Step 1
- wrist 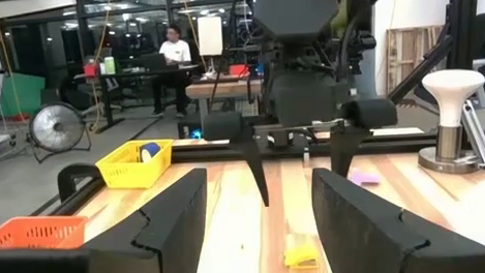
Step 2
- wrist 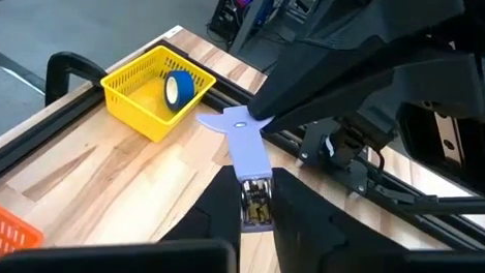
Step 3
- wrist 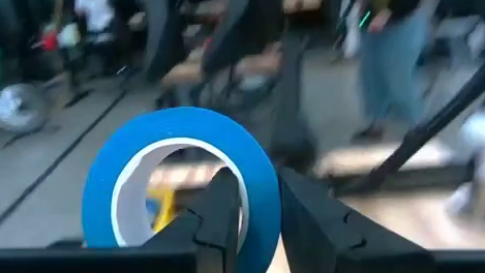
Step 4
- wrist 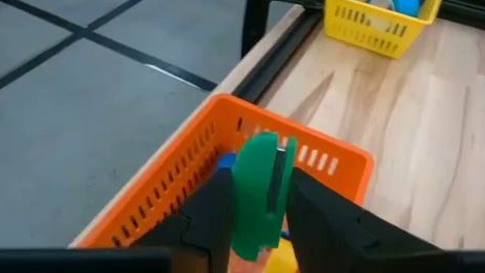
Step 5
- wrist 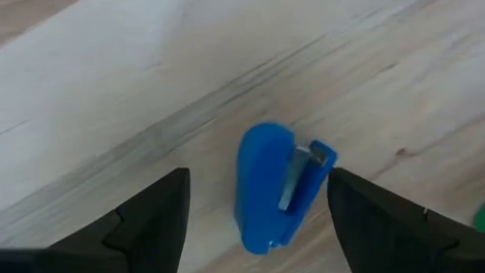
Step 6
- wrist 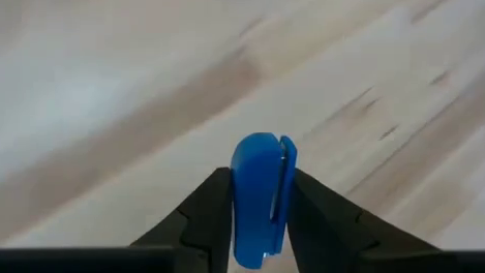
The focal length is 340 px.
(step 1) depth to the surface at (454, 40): 2.2ft.
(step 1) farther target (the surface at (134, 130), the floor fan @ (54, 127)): The surface at (134, 130).
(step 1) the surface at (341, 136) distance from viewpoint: 1.1ft.
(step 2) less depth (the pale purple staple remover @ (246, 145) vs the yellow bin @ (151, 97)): The pale purple staple remover.
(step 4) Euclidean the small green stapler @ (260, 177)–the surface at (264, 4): 1.2ft.
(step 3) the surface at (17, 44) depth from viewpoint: 13.9ft.
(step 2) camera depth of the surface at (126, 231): 1.2ft.
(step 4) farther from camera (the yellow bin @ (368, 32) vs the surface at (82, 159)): The surface at (82, 159).
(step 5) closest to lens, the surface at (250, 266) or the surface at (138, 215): The surface at (138, 215).
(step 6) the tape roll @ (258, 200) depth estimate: 0.3ft.
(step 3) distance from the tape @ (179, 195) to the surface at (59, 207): 6.3ft.
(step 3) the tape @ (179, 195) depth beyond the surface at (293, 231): 2.0ft.
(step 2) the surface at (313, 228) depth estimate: 0.2ft.
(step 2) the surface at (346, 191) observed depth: 1.9ft.
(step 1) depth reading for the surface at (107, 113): 15.1ft.
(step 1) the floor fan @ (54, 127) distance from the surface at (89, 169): 10.5ft.
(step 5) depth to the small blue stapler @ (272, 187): 0.4ft.
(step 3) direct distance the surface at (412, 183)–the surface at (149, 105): 12.1ft.
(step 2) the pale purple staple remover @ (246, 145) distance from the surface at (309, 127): 1.7ft.
